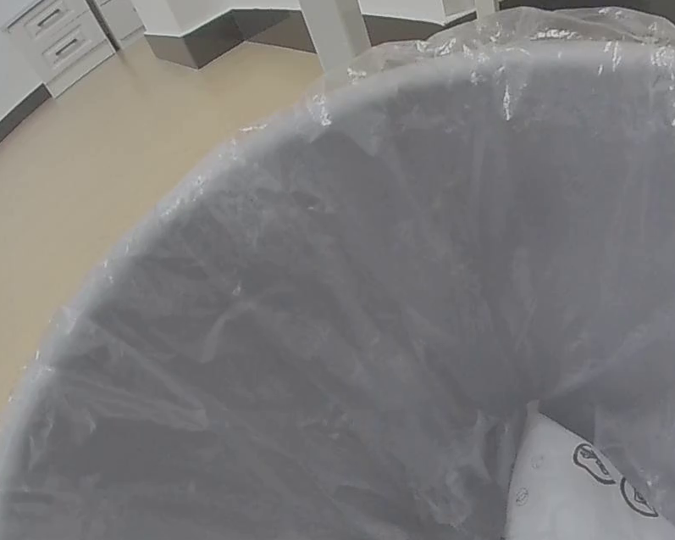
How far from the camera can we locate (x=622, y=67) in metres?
0.086

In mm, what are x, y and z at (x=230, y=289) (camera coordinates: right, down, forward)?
(-27, 4, 119)

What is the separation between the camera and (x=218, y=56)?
3.858ft

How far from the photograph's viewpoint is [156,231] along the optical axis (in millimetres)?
103

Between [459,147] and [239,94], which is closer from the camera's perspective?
[459,147]

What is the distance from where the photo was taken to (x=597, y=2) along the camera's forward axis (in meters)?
0.592

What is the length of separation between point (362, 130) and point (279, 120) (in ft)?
0.065

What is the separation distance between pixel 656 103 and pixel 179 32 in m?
1.260

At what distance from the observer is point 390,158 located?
4.54 inches

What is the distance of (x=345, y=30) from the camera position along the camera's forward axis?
26.3 centimetres

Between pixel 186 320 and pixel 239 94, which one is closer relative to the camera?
pixel 186 320

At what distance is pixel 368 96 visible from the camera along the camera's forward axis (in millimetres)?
106

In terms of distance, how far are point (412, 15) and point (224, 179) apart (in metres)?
0.602

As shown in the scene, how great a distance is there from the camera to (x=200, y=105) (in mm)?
944

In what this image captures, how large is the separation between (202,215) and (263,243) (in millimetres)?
18

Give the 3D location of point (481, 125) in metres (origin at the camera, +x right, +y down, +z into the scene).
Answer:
(0.034, -0.037, 0.108)

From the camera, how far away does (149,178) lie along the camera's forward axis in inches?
31.25

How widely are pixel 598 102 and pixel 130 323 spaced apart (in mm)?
120

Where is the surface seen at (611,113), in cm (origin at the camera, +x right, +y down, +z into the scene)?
(6.3, -4.2, 9.4)

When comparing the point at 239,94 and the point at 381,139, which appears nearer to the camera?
the point at 381,139

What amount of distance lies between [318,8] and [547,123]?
0.203m
